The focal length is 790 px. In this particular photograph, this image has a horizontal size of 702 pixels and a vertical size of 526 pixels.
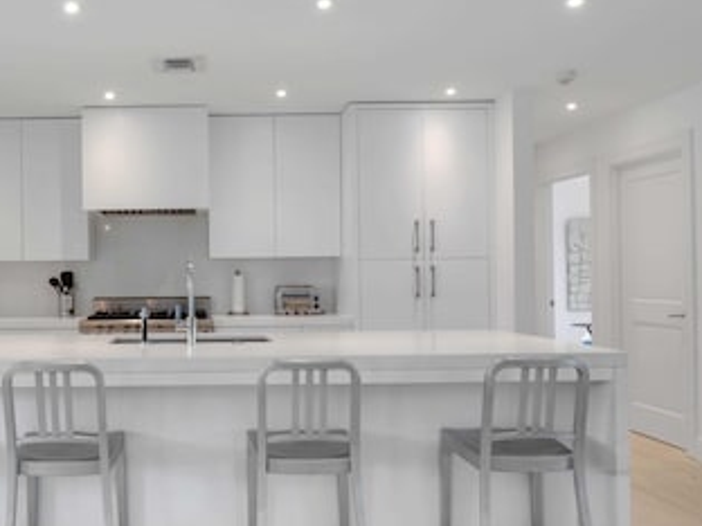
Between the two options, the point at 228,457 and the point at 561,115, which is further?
the point at 561,115

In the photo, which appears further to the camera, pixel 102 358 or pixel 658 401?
pixel 658 401

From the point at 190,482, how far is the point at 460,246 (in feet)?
10.3

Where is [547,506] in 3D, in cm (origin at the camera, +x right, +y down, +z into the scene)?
(76, 97, 333)

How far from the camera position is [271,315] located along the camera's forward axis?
5.93 m

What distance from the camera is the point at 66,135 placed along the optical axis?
219 inches

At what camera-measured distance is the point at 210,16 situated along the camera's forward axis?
360 centimetres

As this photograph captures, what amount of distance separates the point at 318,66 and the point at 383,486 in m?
2.45

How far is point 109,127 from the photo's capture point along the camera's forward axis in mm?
5350

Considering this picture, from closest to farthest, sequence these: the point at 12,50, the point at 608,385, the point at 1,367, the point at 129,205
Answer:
the point at 1,367 → the point at 608,385 → the point at 12,50 → the point at 129,205

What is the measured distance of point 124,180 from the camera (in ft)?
17.6

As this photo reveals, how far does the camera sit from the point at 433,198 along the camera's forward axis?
568 centimetres

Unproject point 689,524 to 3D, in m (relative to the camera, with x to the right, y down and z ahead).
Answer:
(1.59, 1.26, 4.13)

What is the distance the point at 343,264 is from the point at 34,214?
2.28 m

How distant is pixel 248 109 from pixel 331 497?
128 inches

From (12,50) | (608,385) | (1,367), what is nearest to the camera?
(1,367)

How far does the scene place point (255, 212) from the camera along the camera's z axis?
18.8ft

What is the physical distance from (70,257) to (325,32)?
2737mm

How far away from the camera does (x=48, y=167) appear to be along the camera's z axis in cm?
554

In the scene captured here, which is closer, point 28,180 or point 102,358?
point 102,358

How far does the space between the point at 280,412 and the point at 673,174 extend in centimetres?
389

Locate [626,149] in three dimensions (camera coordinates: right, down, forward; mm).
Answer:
(1971, -832, 6272)

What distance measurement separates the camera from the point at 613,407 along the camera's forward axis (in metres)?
3.22
